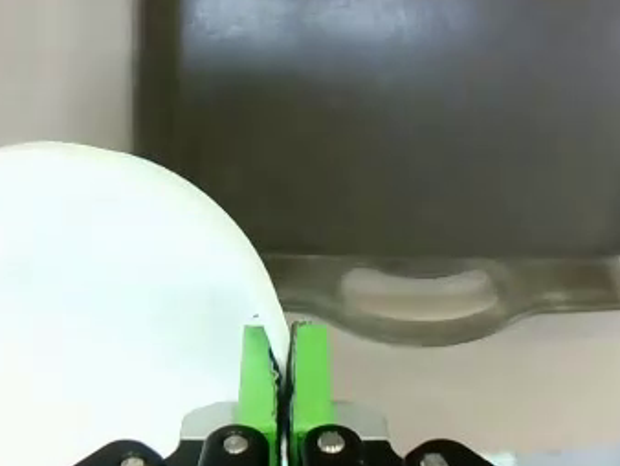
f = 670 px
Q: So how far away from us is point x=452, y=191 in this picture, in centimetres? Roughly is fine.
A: 33 cm
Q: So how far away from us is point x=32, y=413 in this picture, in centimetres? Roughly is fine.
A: 17 cm
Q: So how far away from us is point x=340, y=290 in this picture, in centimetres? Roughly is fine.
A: 33 cm
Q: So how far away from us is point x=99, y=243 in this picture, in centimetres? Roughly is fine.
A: 15 cm
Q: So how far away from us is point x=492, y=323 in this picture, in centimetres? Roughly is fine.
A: 32 cm
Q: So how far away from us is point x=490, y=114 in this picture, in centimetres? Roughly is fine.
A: 31 cm
